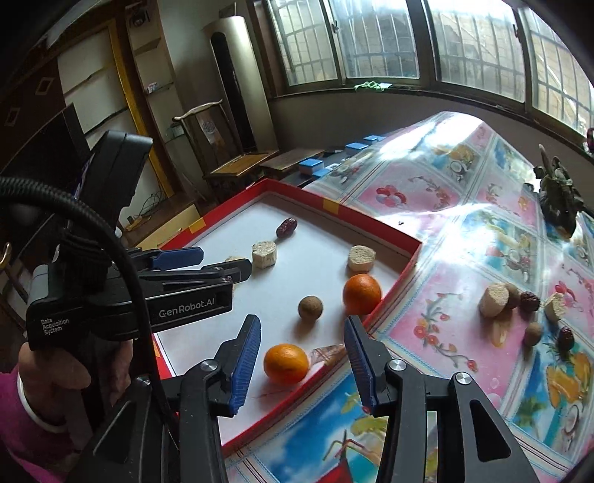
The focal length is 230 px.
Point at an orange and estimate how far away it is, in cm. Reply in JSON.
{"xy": [362, 292], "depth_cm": 17.7}
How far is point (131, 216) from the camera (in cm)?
158.4
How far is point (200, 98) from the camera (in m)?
1.381
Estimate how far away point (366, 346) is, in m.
0.089
